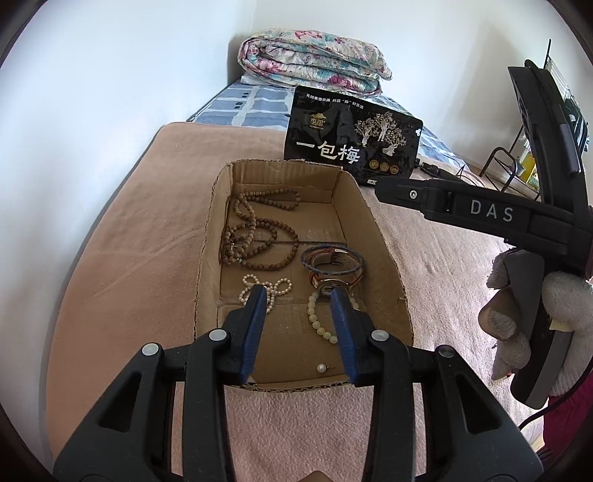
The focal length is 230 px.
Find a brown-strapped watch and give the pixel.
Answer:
(328,287)

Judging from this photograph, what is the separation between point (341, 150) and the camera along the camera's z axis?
0.36 meters

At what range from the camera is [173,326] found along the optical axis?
18.7 centimetres

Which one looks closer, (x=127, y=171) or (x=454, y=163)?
(x=127, y=171)

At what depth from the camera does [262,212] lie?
0.30 m

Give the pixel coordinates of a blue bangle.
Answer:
[332,261]

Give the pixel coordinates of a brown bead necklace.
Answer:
(259, 237)

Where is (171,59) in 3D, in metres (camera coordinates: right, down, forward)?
(-0.293, -0.407, 0.353)

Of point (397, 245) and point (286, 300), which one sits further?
point (397, 245)

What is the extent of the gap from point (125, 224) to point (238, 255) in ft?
0.59

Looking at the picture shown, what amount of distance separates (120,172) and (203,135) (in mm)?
198

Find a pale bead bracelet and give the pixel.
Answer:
(313, 316)

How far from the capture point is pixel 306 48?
0.77 m

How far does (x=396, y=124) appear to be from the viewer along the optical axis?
33.5cm

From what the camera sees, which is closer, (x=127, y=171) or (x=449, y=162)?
(x=127, y=171)

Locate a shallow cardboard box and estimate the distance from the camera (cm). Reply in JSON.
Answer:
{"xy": [208, 241], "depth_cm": 19.6}

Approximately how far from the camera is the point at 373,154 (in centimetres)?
36.8

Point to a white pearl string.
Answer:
(276, 289)

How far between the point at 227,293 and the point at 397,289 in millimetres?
167

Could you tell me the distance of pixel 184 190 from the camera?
1.042 ft

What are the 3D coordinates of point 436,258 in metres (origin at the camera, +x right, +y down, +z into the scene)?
(0.218, 0.039, 0.310)

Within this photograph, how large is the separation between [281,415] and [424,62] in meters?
1.92

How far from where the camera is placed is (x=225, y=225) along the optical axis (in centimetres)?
27.3
